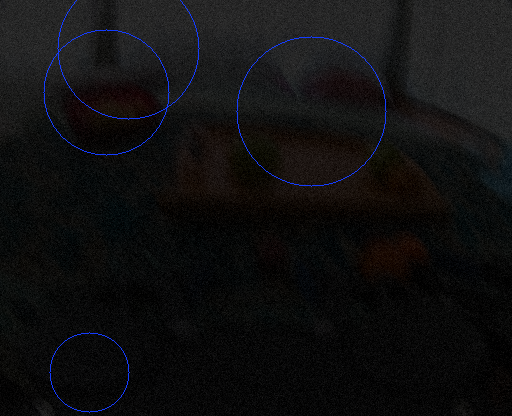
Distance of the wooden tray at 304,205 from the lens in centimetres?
22.3 cm.
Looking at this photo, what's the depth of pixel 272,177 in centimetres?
25.9 cm.
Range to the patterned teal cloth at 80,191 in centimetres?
24.2 cm.
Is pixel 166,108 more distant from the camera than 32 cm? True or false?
True.
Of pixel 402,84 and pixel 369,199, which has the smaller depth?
Pixel 369,199.
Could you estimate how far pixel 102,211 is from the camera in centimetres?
20.8 cm.
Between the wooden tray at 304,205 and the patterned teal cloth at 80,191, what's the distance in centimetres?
26.7 cm.
